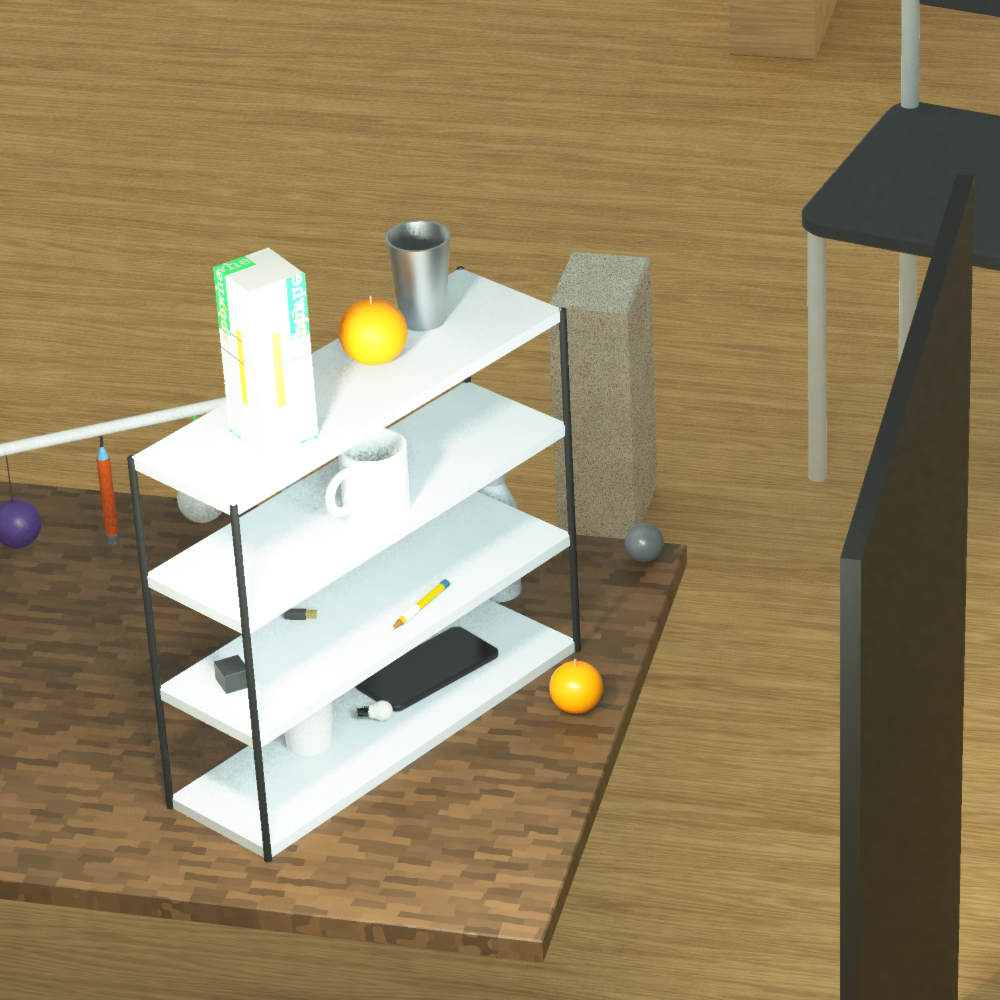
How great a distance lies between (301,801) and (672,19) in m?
3.469

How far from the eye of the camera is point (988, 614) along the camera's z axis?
5.774 meters

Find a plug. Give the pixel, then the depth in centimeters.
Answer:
(300,613), 432.9 centimeters

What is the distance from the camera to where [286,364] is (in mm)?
4032

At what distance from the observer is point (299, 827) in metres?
4.260

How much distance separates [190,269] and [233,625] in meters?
2.733

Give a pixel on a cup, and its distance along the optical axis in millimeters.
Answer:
(420, 271), 4225 millimeters

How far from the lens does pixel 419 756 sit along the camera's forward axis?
14.370 ft

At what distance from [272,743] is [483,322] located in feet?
1.733

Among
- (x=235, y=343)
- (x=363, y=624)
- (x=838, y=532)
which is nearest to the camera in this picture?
(x=235, y=343)

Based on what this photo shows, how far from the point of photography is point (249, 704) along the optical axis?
13.529 ft

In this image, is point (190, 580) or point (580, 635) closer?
point (190, 580)

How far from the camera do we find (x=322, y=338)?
6.540 metres

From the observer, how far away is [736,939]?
203.56 inches

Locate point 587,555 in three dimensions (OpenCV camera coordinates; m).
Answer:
(0.104, 0.066, 4.706)

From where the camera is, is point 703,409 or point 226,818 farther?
point 703,409

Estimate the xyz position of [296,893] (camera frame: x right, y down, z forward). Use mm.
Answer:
(-215, 415, 4185)

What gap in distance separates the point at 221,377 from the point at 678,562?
1904 mm

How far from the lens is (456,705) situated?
443.7 cm
